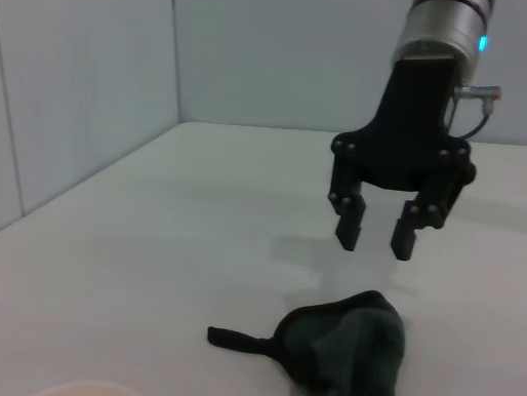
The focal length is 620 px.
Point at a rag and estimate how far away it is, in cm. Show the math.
Location: (339, 346)
Endpoints: (209, 343), (404, 343)
Size in the image = 404 - 209 = 195 px
Actual size ≈ 13.0 cm
Depth = focal length · actual size / size in the image = 620 · 13.0 / 195 = 41.3 cm
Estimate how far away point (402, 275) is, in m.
0.521
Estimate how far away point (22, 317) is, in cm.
47.1
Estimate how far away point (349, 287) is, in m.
0.503
